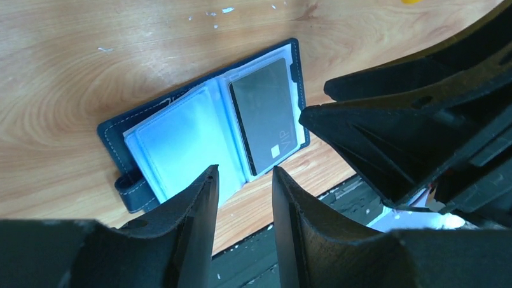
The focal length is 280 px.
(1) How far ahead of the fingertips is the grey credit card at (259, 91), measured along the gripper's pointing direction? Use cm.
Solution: 7.6 centimetres
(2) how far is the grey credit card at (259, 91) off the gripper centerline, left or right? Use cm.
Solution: 1.0 centimetres right
